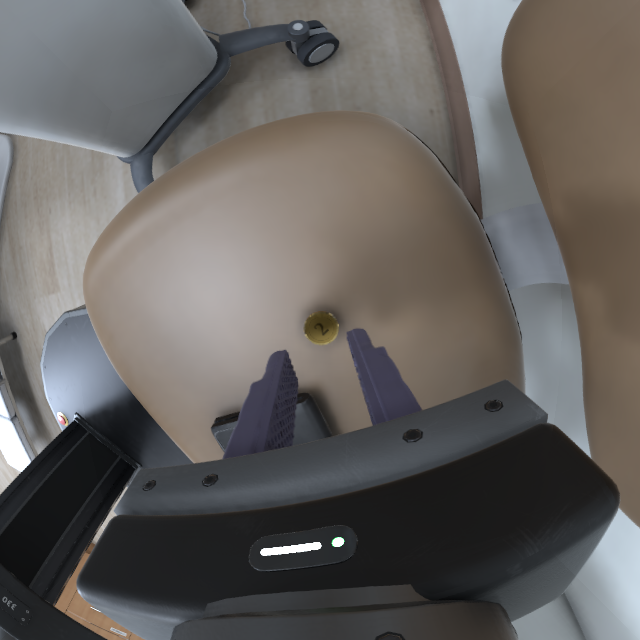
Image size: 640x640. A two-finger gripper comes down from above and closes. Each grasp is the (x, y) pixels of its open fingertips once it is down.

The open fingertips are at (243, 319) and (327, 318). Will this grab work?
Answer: No

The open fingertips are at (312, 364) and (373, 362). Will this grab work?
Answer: No

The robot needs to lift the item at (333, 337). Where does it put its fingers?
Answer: [[288, 326], [353, 325]]

